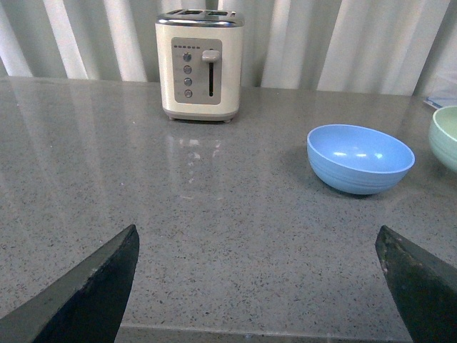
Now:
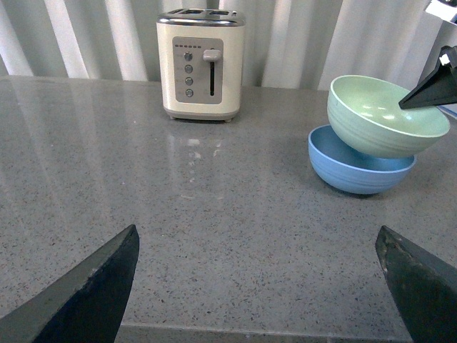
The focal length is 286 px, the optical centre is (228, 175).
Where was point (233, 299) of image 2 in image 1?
[232, 299]
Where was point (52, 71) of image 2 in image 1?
[51, 71]
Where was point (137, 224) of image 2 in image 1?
[136, 224]
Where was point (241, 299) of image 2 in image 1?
[240, 299]
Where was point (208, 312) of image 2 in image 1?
[207, 313]
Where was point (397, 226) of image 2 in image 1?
[396, 227]
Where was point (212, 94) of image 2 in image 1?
[211, 95]
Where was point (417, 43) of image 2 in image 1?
[416, 43]
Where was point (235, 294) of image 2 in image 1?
[233, 295]
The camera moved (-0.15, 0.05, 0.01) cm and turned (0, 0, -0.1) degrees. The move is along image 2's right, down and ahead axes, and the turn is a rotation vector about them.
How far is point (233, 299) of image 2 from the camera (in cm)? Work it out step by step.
Match in image 1: (232, 299)
Lens distortion: small
Without the rotation = (232, 299) rotated by (0, 0, 0.1) degrees = (232, 299)
Parallax in x = 232 − 233 = -1 px, too small to triangulate
Depth ≈ 24.2 cm
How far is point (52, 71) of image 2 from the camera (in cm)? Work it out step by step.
Match in image 1: (51, 71)
Lens distortion: small
Without the rotation = (51, 71) rotated by (0, 0, 0.1) degrees = (51, 71)
Parallax in x = 51 − 52 = -1 px, too small to triangulate
Depth ≈ 80.8 cm
